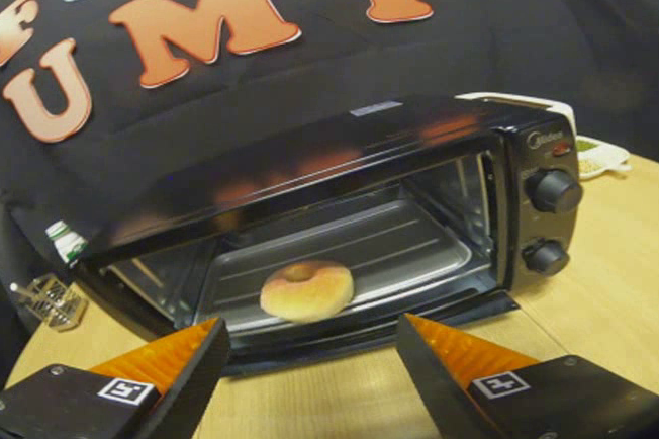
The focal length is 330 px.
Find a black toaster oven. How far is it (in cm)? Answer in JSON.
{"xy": [416, 189], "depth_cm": 34.9}
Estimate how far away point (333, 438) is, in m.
0.19
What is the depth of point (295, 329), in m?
0.25
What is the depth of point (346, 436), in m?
0.19
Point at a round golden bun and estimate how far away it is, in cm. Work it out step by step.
Pixel: (308, 288)
Edge pixels: (261, 291), (353, 291)
Size in pixels = 353 − 261 = 92 px
Real size ≈ 6.7 cm
Depth = focal length × real size ÷ size in pixels = 330 × 6.7 ÷ 92 = 24.0 cm
